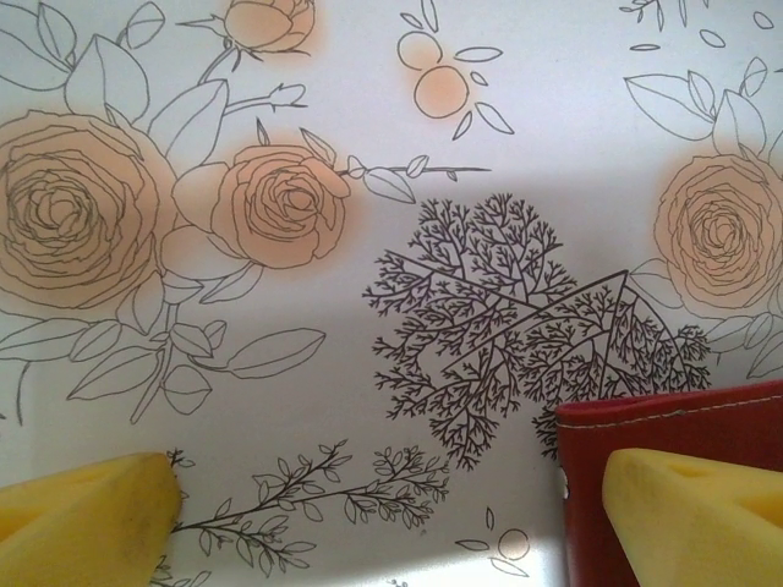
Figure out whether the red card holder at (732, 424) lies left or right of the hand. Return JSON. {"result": "right"}
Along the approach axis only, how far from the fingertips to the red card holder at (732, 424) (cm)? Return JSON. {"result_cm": 0.8}
